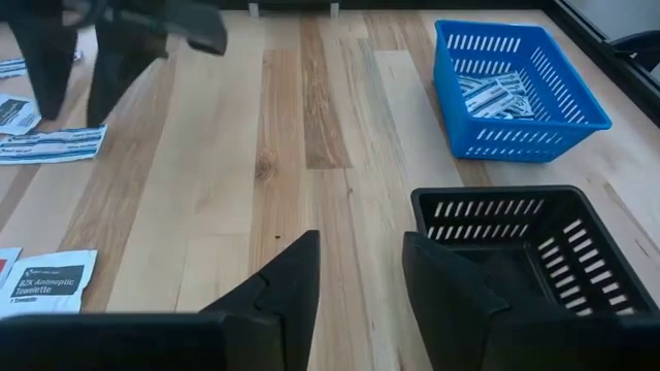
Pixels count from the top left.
I'm trying to figure out which is farther from the gripper's fingertips, the white packet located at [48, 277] or the blue basket located at [485, 49]. Which is it?
the blue basket
Would the black basket located at [530, 230] need to move right to be level horizontally with the gripper, the gripper staying put?
nope
What is the depth of the blue basket located at [485, 49] relative to the black basket located at [530, 230], as seen from the camera: closer or farther?
farther
Within the camera frame, is the black basket located at [530, 230] situated up or down from the blue basket located at [485, 49]?
down
